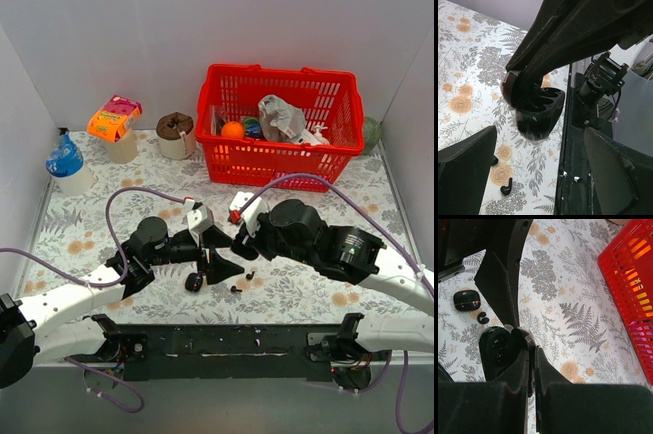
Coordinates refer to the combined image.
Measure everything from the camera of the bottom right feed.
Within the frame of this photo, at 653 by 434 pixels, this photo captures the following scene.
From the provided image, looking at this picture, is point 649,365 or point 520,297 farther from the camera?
point 649,365

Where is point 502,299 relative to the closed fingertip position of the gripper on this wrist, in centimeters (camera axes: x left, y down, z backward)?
(3.0, -4.7, -1.9)

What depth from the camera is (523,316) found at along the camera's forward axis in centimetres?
40.6

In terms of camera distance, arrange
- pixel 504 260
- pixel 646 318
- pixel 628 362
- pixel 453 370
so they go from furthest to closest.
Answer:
pixel 628 362 > pixel 646 318 > pixel 453 370 > pixel 504 260

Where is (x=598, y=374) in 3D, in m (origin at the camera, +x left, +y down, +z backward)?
(-0.134, 0.123, -0.450)

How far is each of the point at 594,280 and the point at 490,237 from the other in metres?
0.392

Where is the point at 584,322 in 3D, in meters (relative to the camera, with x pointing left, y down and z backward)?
(-0.099, -0.011, -0.455)

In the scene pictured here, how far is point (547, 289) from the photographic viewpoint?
1.422 feet

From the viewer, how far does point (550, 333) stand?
423 millimetres

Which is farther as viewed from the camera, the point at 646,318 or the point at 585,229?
the point at 585,229

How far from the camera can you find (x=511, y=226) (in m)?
0.116

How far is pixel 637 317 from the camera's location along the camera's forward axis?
433 mm

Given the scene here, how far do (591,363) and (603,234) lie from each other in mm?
363

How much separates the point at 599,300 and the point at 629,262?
4.63 inches

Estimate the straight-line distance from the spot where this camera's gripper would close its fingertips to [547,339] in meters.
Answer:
0.270

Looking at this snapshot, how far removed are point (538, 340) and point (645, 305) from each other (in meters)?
0.247

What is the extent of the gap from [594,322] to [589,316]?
23 mm

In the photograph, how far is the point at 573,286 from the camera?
1.500 ft

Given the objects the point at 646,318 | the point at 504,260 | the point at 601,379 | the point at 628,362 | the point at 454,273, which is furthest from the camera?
the point at 628,362

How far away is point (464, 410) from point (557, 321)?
40.5 centimetres

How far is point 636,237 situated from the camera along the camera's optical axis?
0.353 metres

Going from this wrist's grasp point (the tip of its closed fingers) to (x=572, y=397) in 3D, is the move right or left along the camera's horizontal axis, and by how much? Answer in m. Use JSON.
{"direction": "right", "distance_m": 0.016}

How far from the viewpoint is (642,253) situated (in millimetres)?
354

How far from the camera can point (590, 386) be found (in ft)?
0.112

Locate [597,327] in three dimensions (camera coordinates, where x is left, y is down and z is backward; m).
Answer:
(-0.135, 0.002, -0.465)

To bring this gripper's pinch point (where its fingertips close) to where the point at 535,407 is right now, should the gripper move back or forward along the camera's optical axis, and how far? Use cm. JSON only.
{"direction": "back", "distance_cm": 9.9}

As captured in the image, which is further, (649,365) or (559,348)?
(649,365)
